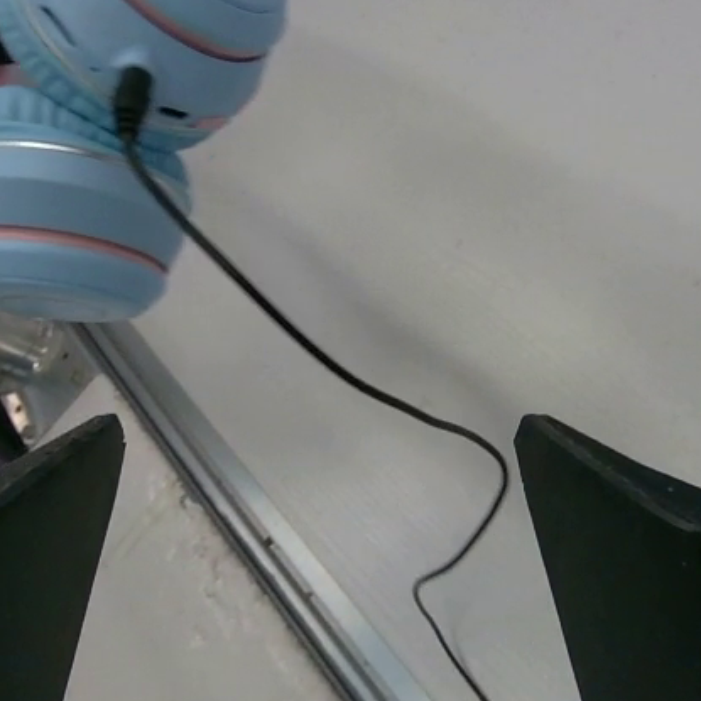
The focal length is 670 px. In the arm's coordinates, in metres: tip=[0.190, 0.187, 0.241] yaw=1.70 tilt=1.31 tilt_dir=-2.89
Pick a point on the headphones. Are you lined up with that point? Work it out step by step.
Headphones: pixel (44, 228)
Going straight down, the gripper lands at: (521, 545)
Gap right in the image ~ -0.069 m
Gap up in the image ~ 0.056 m
Image right, in the arm's axes = (cos(yaw), sin(yaw)) = (cos(1.70), sin(1.70)) = (-0.129, 0.992)
Image up, in the arm's axes = (-sin(yaw), cos(yaw)) = (-0.992, -0.129)
Move = gap right * image right + gap up * image up = -0.069 * (-0.129, 0.992) + 0.056 * (-0.992, -0.129) = (-0.047, -0.076) m
Target = tip + move = (0.190, 0.187) + (-0.047, -0.076) = (0.143, 0.111) m
Distance to move = sqrt((-0.047)**2 + (-0.076)**2) = 0.089 m
Lined up (within 0.02 m)? 0.089 >= 0.02, so no
